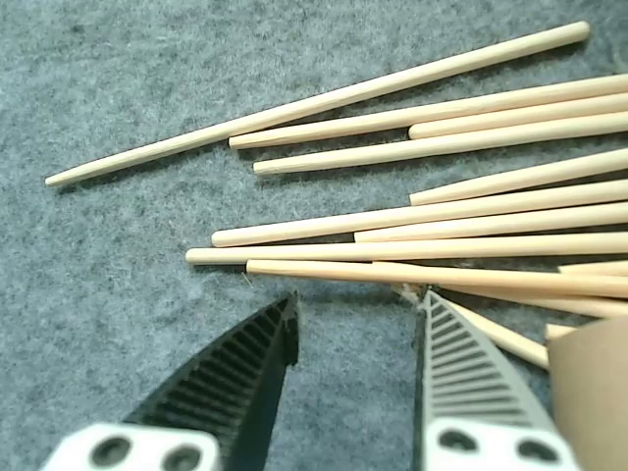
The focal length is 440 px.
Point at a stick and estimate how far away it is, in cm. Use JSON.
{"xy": [572, 33], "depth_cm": 13.2}
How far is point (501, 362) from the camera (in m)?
0.088
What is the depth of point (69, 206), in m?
0.170
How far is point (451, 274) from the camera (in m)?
0.127
